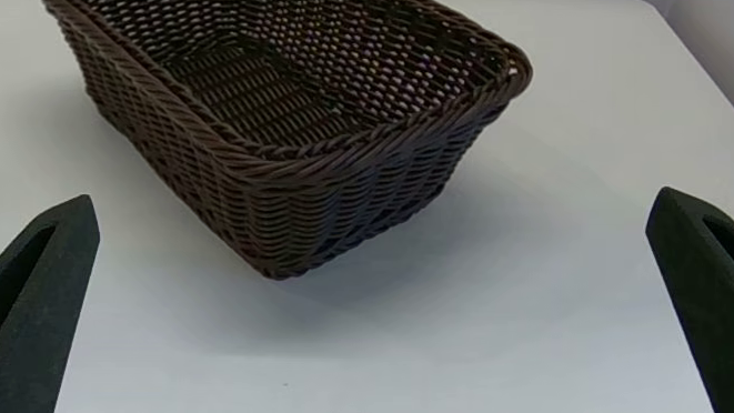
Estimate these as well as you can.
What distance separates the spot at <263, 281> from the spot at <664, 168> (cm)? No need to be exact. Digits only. 29
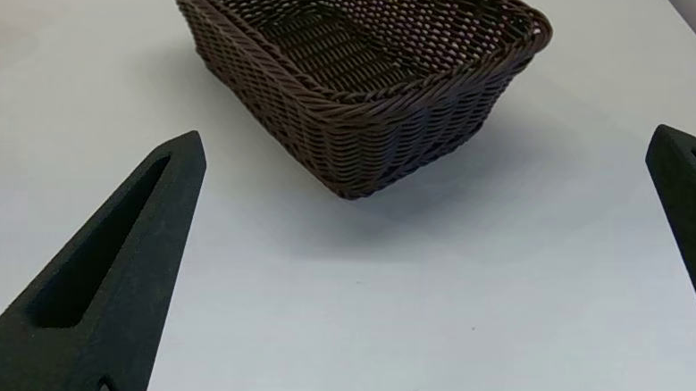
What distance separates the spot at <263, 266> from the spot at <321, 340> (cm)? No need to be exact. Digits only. 7
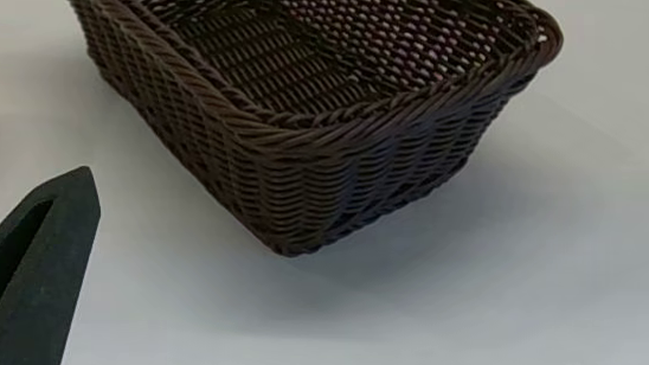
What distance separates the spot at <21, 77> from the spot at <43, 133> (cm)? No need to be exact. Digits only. 7
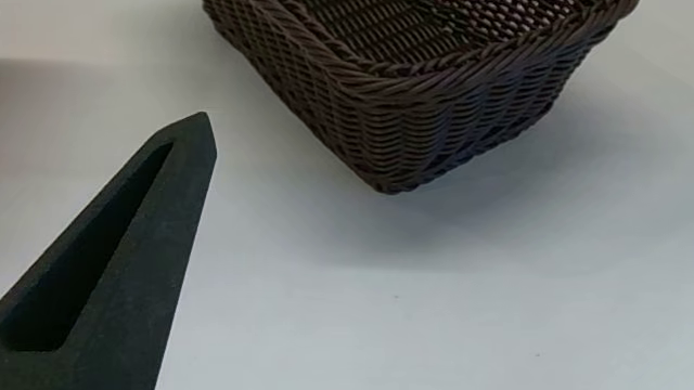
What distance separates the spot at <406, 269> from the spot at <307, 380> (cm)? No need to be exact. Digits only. 8
